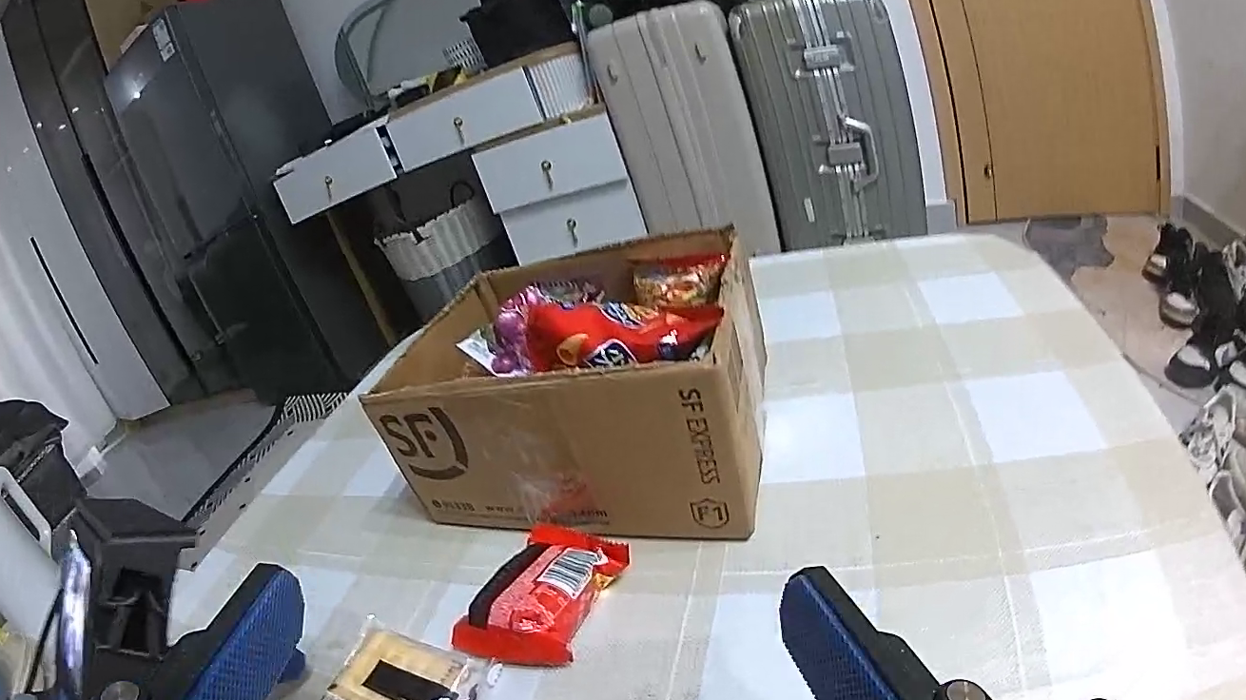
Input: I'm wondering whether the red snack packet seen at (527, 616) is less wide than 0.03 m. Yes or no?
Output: no
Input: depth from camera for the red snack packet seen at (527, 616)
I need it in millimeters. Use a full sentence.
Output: The distance between the lens and the red snack packet seen at (527, 616) is 242 mm.
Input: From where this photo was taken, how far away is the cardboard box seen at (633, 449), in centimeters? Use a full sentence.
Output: The depth of the cardboard box seen at (633, 449) is 25.9 cm.
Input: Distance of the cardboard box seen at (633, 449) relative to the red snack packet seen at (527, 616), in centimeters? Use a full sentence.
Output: Measured point to point, the red snack packet seen at (527, 616) and the cardboard box seen at (633, 449) are 8.8 cm apart.
